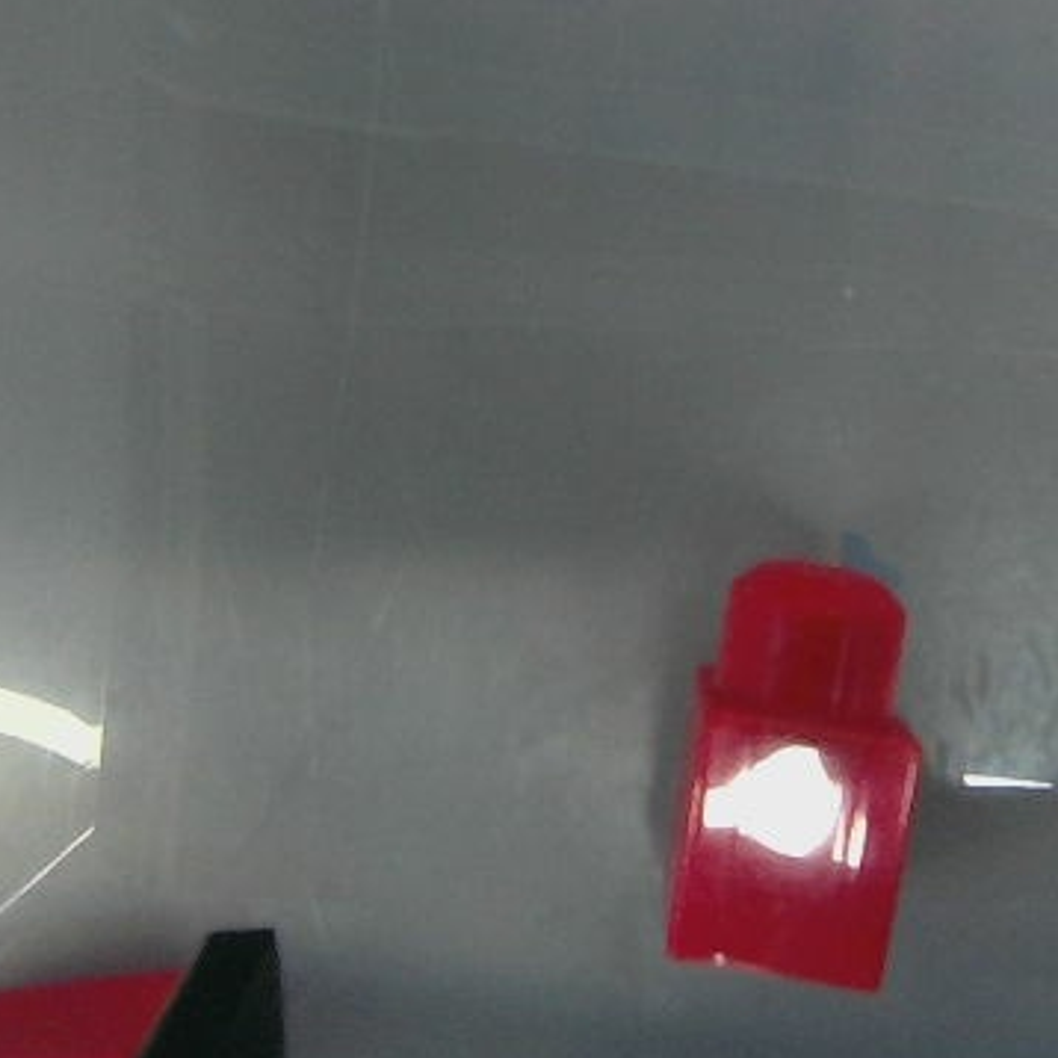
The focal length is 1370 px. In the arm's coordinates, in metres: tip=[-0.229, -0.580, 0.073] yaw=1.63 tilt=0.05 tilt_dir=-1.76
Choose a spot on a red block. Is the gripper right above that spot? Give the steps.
Red block: at (805, 760)
Going straight down, the gripper lands at: (696, 833)
Gap right in the picture ~ 0.016 m
Gap up in the picture ~ 0.010 m
Picture right, in the arm's axes = (cos(yaw), sin(yaw)) = (cos(1.63), sin(1.63)) = (-0.059, 0.998)
Picture up, in the arm's axes = (-sin(yaw), cos(yaw)) = (-0.998, -0.059)
Move = gap right * picture right + gap up * picture up = 0.016 * (-0.059, 0.998) + 0.010 * (-0.998, -0.059) = (-0.011, 0.015) m
New position = tip + move = (-0.229, -0.580) + (-0.011, 0.015) = (-0.240, -0.565) m
Distance to move = sqrt((-0.011)**2 + 0.015**2) = 0.019 m
Lined up (within 0.02 m)? 0.019 < 0.02, so yes
